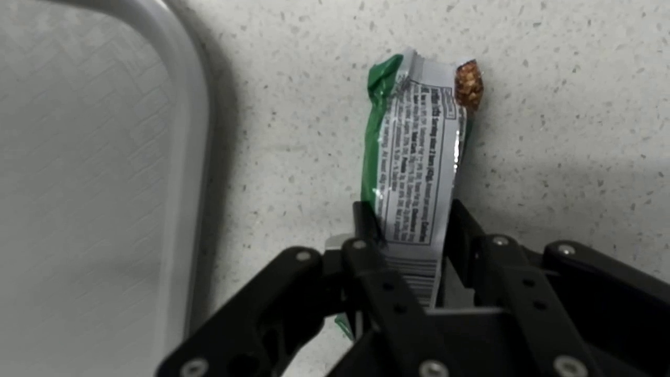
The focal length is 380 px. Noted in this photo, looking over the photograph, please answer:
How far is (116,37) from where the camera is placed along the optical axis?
161 mm

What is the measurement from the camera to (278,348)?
4.02 inches

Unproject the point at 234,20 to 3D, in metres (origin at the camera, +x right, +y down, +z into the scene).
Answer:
(-0.044, -0.069, 0.161)

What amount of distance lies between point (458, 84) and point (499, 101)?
0.029 metres

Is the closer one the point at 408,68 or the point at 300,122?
the point at 408,68

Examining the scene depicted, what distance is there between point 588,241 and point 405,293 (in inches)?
5.31

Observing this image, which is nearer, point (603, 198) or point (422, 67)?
point (422, 67)

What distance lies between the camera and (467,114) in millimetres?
152

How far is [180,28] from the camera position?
146mm

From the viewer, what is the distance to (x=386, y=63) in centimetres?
15.1

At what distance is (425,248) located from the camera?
15.4cm

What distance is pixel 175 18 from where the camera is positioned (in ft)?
0.476

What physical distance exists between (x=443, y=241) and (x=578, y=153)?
7.8 centimetres

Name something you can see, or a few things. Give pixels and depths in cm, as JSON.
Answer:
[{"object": "green packet", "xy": [419, 157], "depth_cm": 14.6}]

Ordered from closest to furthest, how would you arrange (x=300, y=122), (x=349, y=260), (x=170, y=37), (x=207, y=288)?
(x=349, y=260)
(x=170, y=37)
(x=300, y=122)
(x=207, y=288)

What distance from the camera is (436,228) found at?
0.151 meters

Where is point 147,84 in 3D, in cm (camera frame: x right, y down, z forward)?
(-8.3, -4.3, 16.6)

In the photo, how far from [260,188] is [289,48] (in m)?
0.064
